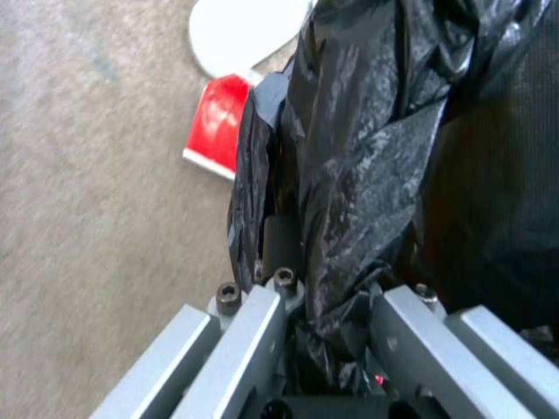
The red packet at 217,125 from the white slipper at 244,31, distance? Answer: 12.2cm
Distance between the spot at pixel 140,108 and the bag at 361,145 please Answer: 33.1cm
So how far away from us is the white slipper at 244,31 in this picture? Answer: 39.4cm
